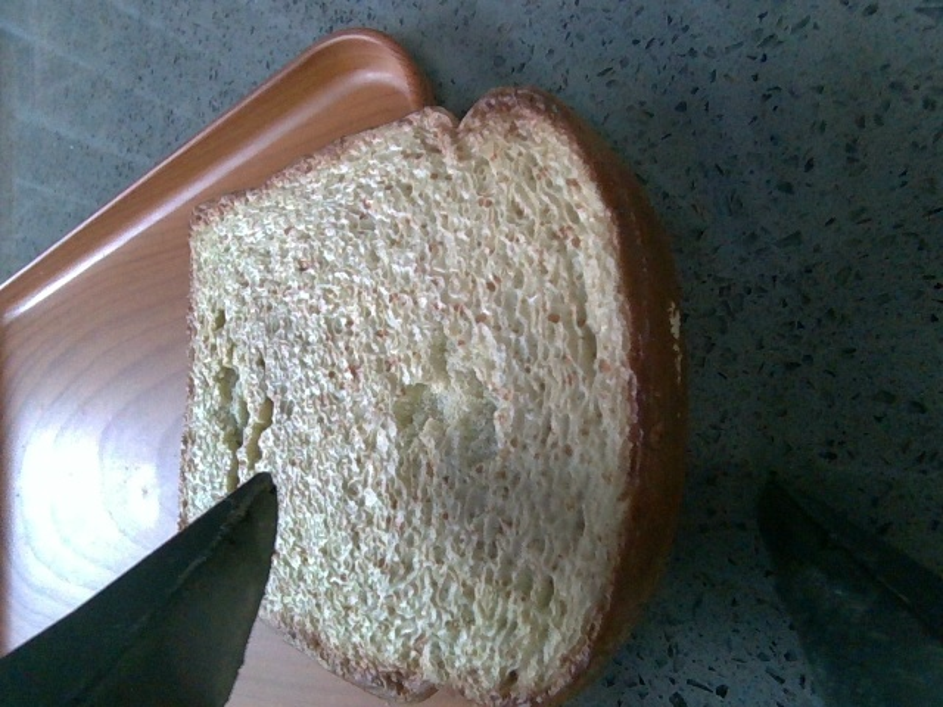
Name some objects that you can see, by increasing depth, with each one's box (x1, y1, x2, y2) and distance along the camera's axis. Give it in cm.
- brown bread slice: [180, 88, 685, 706], 10.1 cm
- brown wooden tray: [0, 31, 432, 706], 23.8 cm

